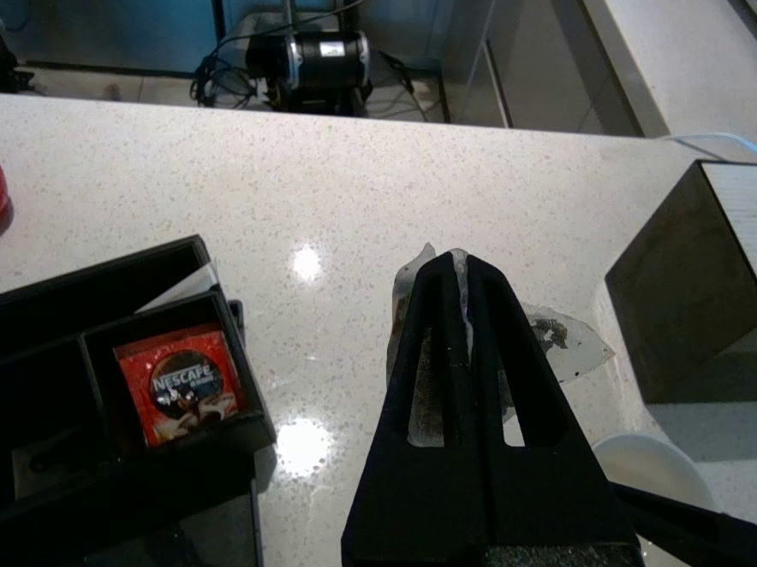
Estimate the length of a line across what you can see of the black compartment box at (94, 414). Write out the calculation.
Actual size ≈ 16.9 cm
Edges: (53, 278), (131, 536)
Apparent size = √((131 − 53)² + (536 − 278)²) = 270 px
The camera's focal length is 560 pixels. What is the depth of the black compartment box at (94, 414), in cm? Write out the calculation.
Distance = focal length × actual size / apparent size = 560 × 16.9 / 270 = 35.1 cm
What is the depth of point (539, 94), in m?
1.055
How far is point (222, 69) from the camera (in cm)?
147.5
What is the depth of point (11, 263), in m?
0.431
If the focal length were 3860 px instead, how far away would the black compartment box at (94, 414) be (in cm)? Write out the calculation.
Distance = focal length × actual size / apparent size = 3860 × 16.9 / 270 = 241.6 cm
